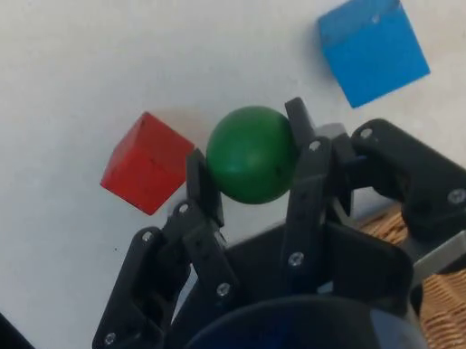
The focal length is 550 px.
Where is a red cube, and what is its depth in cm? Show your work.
Location: (144, 174)
Opposite edges: (125, 199), (173, 131)
Size in pixels = √((173 - 125)² + (199 - 131)²) = 83 px
Physical size ≈ 6.6 cm
Distance from the camera = focal length × physical size / size in pixels = 550 × 6.6 / 83 = 43.7 cm
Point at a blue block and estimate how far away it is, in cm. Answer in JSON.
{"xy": [371, 49], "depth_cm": 32.4}
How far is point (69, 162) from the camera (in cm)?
47.5
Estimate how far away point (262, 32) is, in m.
0.377
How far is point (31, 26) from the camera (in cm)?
39.7
